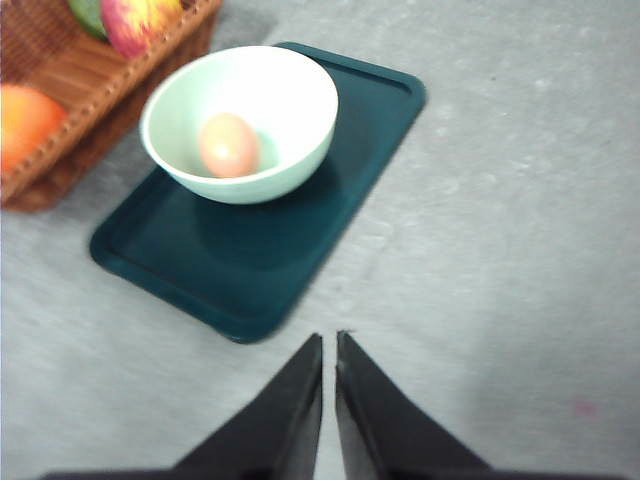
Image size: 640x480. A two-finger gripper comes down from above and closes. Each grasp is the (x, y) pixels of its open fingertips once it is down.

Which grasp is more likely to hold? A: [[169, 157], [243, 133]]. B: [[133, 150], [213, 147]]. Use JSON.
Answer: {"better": "B", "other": "too_narrow"}

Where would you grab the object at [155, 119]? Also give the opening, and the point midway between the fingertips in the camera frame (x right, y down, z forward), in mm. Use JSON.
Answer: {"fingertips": [[235, 151], [349, 119]], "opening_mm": 87, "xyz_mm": [-26, -76, 332]}

